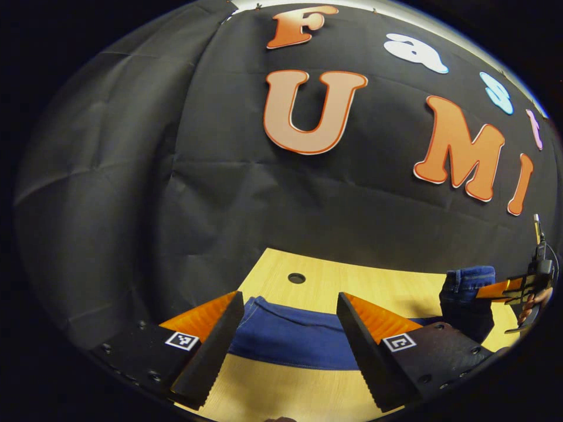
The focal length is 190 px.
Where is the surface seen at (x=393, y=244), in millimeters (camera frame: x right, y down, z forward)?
(385, 128, 555)

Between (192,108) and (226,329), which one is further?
(192,108)

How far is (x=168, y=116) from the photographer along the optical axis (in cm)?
38.9

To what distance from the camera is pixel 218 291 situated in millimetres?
697

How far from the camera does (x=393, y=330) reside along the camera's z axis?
0.239 ft

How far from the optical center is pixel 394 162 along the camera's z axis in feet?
1.423

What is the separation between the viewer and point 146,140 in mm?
359

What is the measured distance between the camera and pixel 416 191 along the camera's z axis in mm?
449

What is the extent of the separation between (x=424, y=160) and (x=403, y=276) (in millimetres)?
506

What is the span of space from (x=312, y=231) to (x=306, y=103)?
459 millimetres

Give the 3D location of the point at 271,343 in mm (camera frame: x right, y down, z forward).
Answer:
(-27, 318, 304)

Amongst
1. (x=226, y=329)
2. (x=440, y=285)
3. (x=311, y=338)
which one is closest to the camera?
(x=226, y=329)

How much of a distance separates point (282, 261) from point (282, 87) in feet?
2.099

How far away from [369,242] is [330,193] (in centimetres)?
24.0

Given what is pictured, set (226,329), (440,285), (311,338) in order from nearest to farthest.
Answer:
(226,329) < (311,338) < (440,285)

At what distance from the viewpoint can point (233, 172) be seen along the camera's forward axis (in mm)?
559

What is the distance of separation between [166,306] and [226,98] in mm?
868

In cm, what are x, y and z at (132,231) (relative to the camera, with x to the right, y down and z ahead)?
(-41.8, 6.0, 40.2)

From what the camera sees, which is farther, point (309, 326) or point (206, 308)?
point (309, 326)

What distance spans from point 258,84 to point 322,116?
226 millimetres

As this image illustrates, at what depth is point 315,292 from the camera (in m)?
0.502

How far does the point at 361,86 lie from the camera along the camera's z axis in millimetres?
352

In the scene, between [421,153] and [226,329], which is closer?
[226,329]
